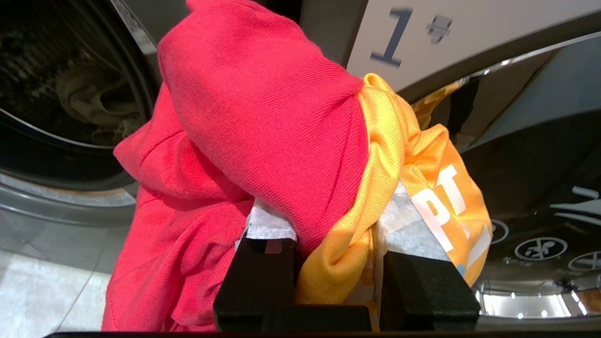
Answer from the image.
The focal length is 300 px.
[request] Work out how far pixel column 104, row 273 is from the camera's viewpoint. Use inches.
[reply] It's 29.5 in away.
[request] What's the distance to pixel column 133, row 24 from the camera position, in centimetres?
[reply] The depth is 27.2 cm.
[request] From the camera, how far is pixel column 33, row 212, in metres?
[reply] About 0.540 m.
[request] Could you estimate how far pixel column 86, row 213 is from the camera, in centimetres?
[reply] The depth is 54.1 cm.
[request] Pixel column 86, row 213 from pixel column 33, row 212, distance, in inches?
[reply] Around 3.8 in.
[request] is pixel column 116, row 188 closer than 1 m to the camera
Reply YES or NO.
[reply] YES
